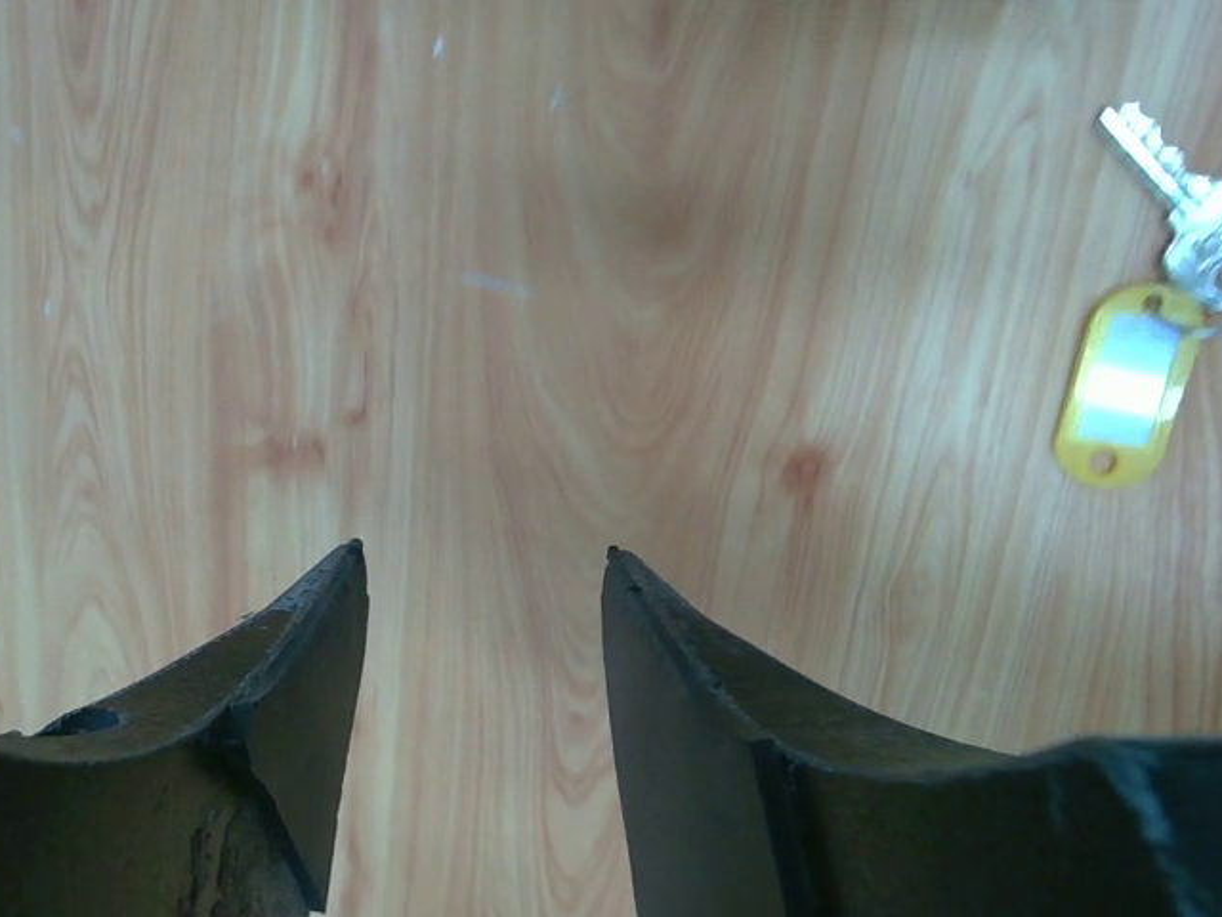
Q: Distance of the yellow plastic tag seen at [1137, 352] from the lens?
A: 19.4 centimetres
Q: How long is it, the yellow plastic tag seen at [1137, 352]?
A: 4.9 centimetres
